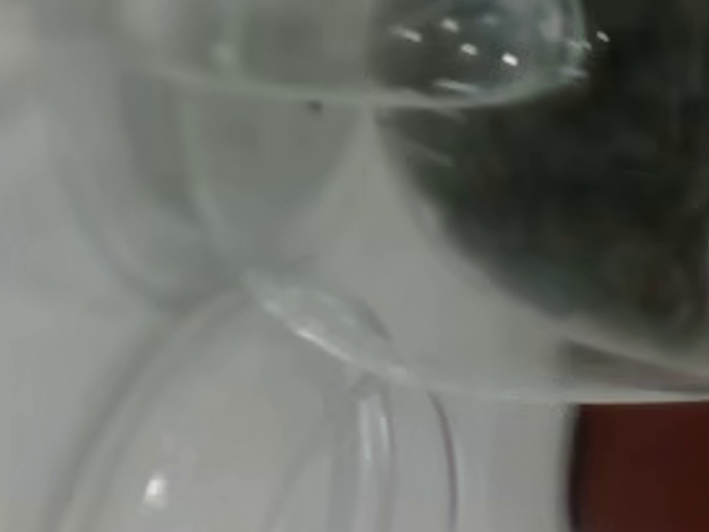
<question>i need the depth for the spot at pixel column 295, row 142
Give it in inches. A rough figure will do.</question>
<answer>approximately 10 in</answer>
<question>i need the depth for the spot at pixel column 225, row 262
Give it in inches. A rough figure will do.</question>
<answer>approximately 9 in</answer>
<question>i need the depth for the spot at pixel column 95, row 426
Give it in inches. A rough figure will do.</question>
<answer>approximately 8 in</answer>
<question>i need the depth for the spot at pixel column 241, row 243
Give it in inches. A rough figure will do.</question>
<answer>approximately 9 in</answer>
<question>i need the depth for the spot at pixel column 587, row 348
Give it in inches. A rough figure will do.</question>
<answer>approximately 7 in</answer>
